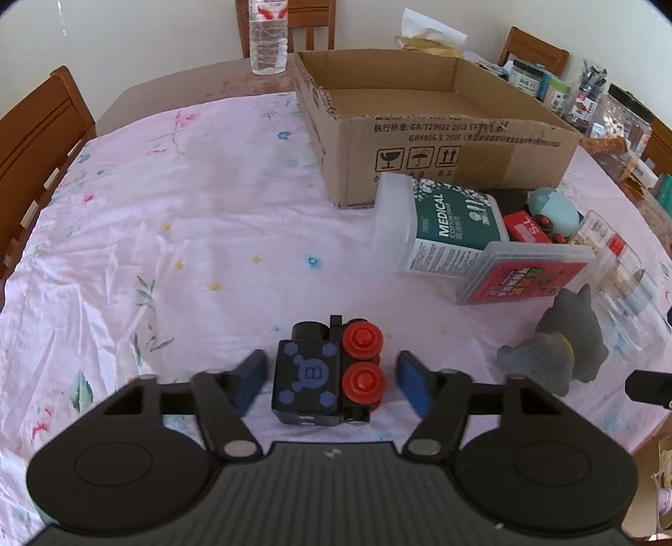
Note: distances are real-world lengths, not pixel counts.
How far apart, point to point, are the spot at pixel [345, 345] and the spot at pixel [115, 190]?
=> around 0.271 m
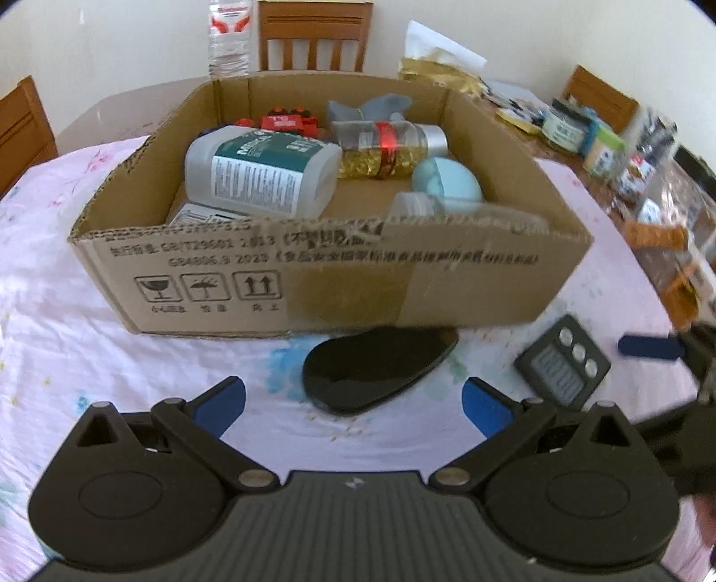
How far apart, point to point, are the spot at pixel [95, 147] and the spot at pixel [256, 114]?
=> around 0.221 m
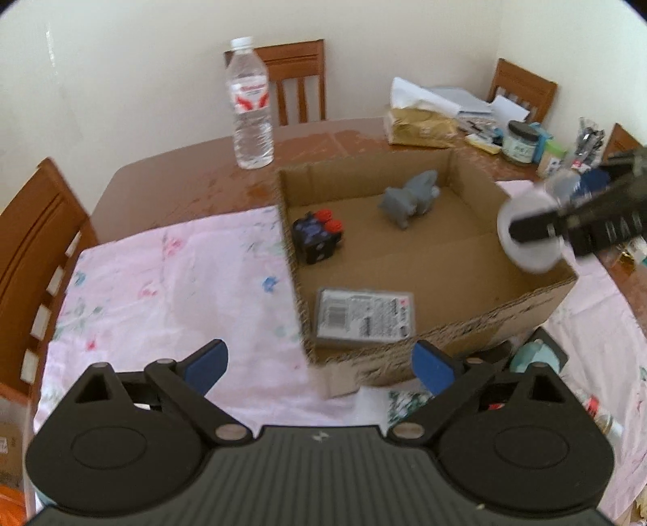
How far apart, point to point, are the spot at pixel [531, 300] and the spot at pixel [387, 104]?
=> around 1.309 m
